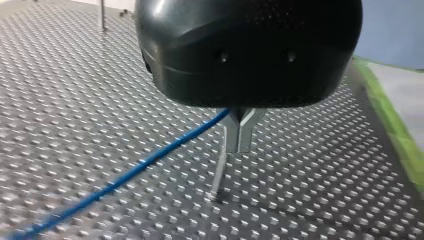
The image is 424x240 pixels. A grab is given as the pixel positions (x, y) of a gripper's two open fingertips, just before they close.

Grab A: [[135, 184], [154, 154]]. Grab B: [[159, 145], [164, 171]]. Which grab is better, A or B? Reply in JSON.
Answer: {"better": "B", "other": "slips"}

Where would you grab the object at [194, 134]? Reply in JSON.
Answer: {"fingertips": [[140, 158], [160, 172]]}

